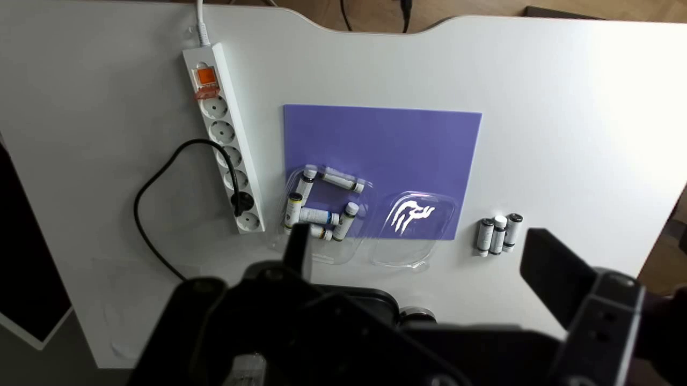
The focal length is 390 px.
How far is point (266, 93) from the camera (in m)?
0.624
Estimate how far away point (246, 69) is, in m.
0.606
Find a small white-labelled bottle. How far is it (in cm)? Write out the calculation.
Pixel: (311, 215)
Endpoints: (299, 214), (339, 218)
Apparent span = √((339 − 299)² + (218 − 214)²) = 40 px
Physical span ≈ 7.3 cm
Depth = focal length × physical span ÷ apparent span = 390 × 7.3 ÷ 40 = 71.2 cm
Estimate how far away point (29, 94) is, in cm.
61.4
